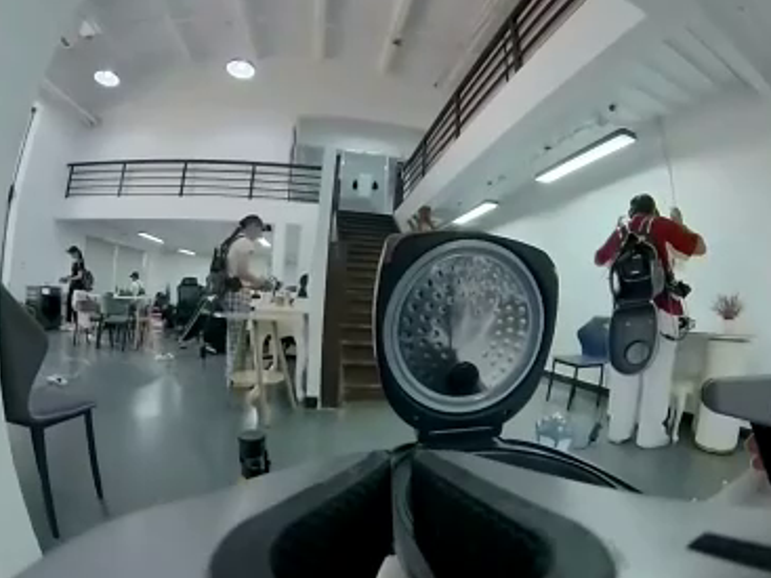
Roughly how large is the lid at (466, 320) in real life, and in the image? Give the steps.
Physical size ≈ 26.6 cm
Endpoints: (466, 234), (466, 429)
Apparent size = 429 - 234 = 195 px
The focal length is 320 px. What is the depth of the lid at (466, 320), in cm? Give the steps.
Depth = focal length * physical size / apparent size = 320 * 26.6 / 195 = 43.7 cm
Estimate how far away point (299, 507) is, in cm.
6.6
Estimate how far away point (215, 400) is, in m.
2.241
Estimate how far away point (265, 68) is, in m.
5.153
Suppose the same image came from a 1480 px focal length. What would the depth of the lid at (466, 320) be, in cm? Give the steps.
Depth = focal length * physical size / apparent size = 1480 * 26.6 / 195 = 201.9 cm
